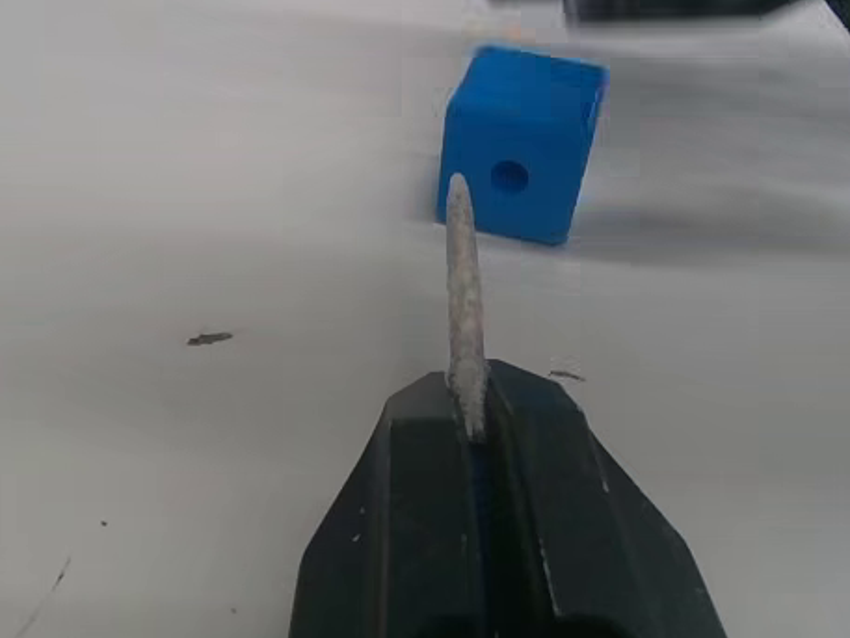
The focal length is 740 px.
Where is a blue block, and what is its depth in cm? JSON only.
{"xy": [525, 142], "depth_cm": 14.1}
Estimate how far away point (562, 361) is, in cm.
12.9
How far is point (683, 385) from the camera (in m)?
0.13
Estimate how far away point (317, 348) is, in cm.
12.8
